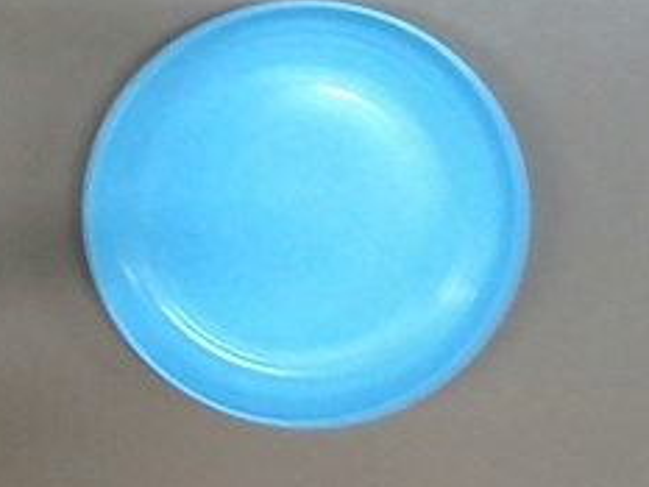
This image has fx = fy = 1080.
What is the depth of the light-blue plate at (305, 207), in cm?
47.8
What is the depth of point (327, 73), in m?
0.47
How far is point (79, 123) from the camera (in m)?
0.49
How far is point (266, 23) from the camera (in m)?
0.46
